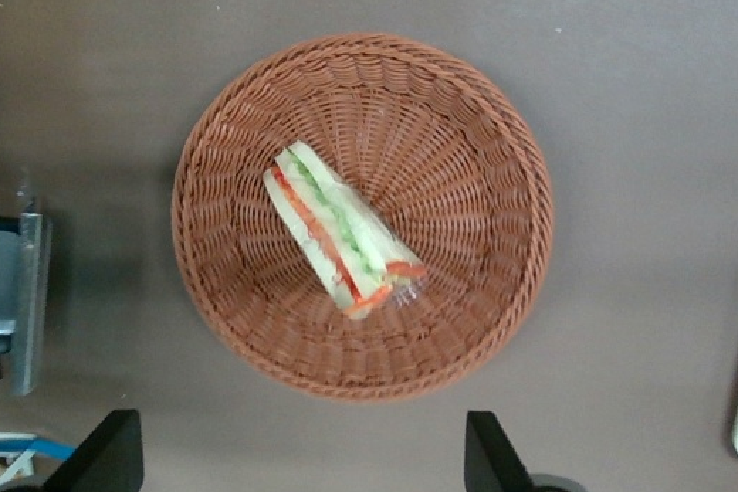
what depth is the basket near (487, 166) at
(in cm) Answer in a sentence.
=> The basket near (487, 166) is at a depth of 43.8 cm.
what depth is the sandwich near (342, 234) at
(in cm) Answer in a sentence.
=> The sandwich near (342, 234) is at a depth of 37.8 cm.
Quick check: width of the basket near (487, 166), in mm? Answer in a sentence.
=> Width-wise, the basket near (487, 166) comes in at 291 mm.
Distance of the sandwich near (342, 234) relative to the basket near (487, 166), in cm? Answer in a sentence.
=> The vector from the basket near (487, 166) to the sandwich near (342, 234) has a length of 14.1 cm.
